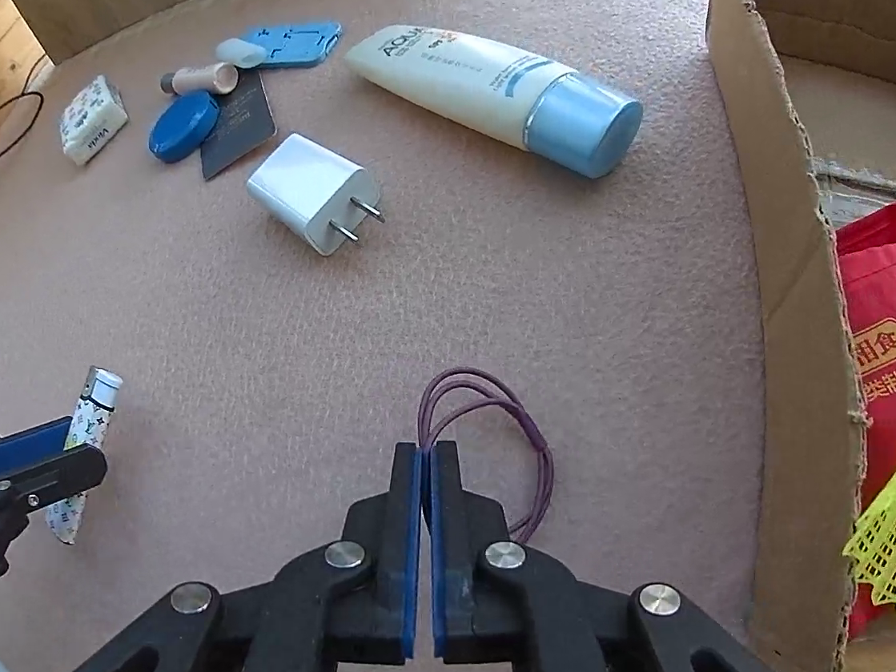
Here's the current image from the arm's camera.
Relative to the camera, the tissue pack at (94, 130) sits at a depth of 28.4 cm.
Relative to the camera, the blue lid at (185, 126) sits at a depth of 24.8 cm.
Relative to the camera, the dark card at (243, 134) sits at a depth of 24.1 cm.
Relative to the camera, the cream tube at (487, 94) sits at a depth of 17.2 cm.
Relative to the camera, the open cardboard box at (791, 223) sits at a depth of 10.7 cm.
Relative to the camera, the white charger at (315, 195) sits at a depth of 18.2 cm.
